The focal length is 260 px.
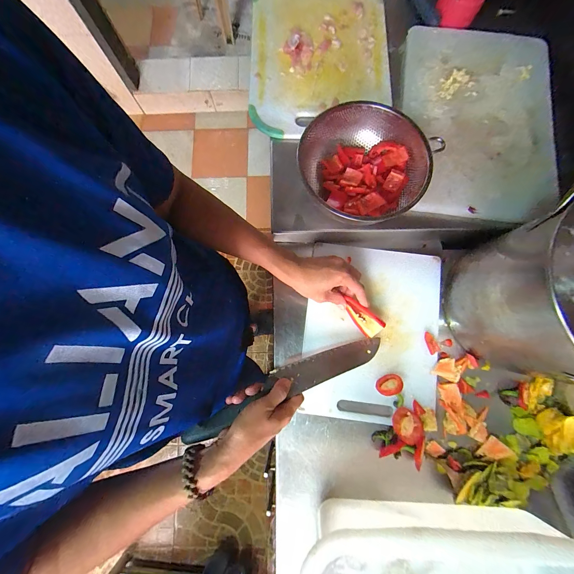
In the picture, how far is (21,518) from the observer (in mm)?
182

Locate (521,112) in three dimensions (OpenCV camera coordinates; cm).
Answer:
(39.9, -29.8, 44.3)

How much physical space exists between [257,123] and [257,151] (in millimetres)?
1016

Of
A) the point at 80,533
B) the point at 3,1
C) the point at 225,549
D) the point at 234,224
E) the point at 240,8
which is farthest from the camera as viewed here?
the point at 240,8

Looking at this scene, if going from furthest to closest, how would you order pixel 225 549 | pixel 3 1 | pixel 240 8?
pixel 240 8 → pixel 225 549 → pixel 3 1

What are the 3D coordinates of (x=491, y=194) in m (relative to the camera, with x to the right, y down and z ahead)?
(0.330, -0.149, 0.420)

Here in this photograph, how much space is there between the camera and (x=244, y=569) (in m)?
1.009

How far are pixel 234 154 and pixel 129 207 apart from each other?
1385 mm

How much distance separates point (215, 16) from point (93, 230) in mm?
1923

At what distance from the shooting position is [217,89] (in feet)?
4.219

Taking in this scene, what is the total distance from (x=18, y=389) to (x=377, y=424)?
0.414m

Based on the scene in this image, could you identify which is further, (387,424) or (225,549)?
(225,549)

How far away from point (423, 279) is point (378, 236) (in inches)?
4.03

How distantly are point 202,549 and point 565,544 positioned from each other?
4.237ft

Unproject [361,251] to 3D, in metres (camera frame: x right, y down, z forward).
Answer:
(0.127, -0.060, 0.443)

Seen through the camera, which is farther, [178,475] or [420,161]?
[420,161]

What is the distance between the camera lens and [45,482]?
0.158 m

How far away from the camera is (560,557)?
0.255 m

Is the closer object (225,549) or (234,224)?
(234,224)

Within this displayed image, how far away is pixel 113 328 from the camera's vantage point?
0.177 m

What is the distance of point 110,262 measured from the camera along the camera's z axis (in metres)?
0.176

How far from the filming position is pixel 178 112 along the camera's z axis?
4.473 ft

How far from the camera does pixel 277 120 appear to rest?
445mm
